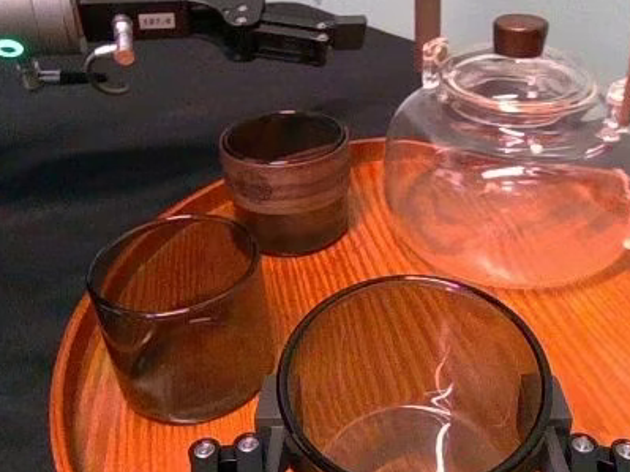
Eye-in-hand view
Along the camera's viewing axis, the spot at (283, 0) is 0.882m out.
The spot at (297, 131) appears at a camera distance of 0.366m.
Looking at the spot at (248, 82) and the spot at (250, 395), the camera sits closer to the spot at (250, 395).
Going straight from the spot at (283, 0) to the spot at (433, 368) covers 0.786m.
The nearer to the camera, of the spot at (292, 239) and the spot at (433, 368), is the spot at (433, 368).
